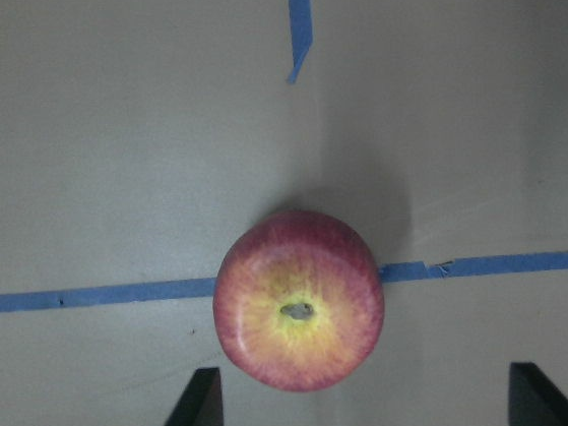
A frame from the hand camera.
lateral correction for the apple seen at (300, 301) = left 0.9 inches
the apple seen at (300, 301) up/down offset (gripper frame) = up 0.7 inches
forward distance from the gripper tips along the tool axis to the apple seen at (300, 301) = 1.0 inches
